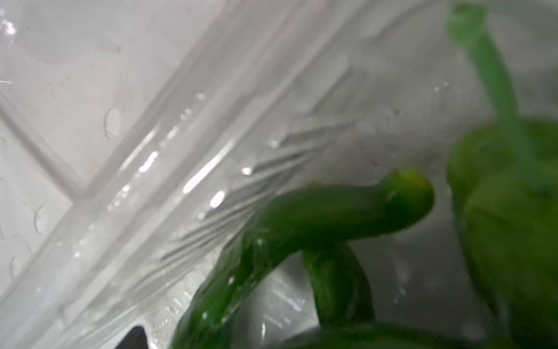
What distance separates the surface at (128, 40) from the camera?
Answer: 0.111 m.
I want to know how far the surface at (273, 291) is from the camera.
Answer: 0.114 m.
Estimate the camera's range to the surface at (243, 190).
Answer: 0.110 m.
